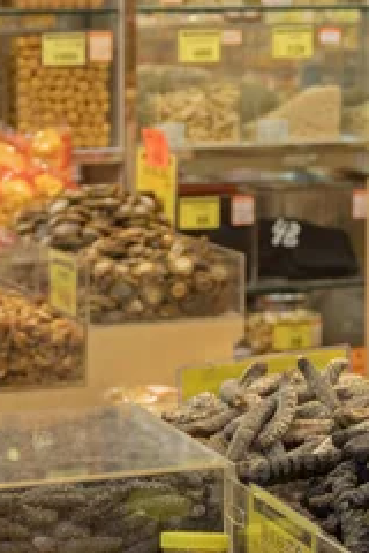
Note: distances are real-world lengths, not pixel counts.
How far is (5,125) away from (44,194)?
118 centimetres

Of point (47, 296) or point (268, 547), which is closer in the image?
point (268, 547)

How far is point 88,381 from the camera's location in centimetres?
378

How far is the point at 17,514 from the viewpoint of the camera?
2.21 metres

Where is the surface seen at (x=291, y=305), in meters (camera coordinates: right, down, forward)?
(0.36, 0.10, 6.05)

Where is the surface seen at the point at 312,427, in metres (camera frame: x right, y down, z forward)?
(0.17, 0.20, 2.36)

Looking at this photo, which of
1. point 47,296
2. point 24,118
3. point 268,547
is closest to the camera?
point 268,547

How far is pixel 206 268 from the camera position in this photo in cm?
394

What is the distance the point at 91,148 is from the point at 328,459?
360 centimetres

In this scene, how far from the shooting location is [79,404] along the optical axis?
375 cm

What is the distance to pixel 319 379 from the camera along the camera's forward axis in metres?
2.48

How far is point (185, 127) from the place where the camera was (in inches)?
234

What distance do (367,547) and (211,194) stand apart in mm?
3943

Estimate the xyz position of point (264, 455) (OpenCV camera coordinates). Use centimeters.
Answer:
(10, 23, 232)

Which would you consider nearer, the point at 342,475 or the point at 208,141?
the point at 342,475

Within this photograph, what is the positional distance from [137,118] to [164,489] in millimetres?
3627

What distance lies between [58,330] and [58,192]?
2.89 feet

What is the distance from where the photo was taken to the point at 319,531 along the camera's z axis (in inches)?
80.7

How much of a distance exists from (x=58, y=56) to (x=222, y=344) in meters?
2.04

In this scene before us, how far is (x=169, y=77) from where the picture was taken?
5.94 metres

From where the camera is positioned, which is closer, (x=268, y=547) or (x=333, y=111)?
(x=268, y=547)

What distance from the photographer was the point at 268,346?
5.91 metres

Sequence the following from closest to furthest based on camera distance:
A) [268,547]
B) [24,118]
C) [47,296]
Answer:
[268,547], [47,296], [24,118]
